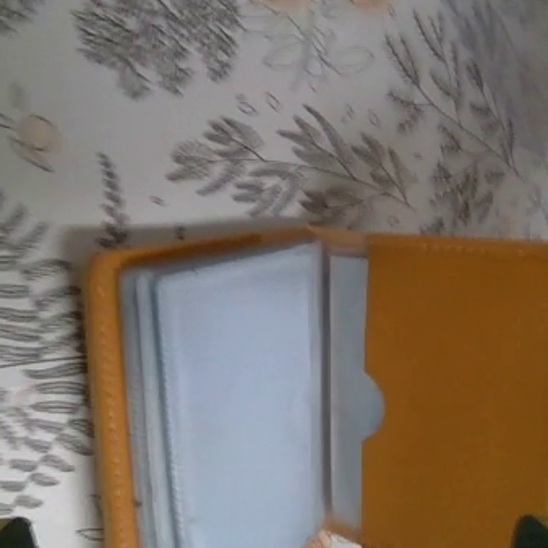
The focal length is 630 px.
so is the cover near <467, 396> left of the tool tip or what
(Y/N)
N
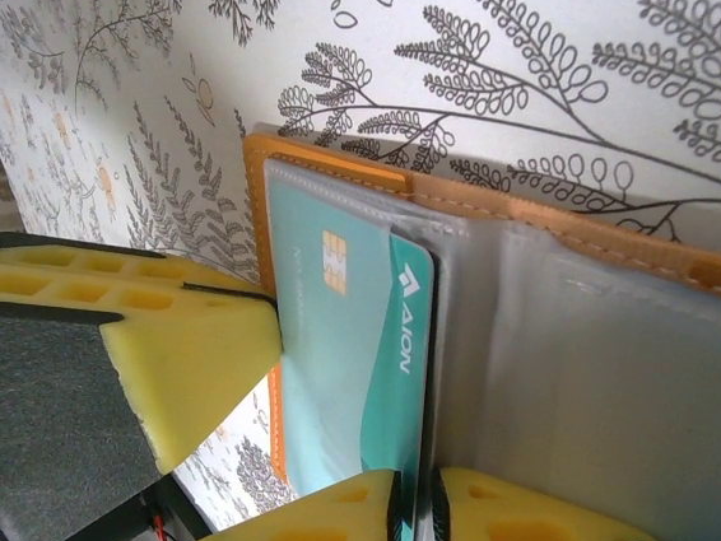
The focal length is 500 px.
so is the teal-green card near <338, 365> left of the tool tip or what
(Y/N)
Y
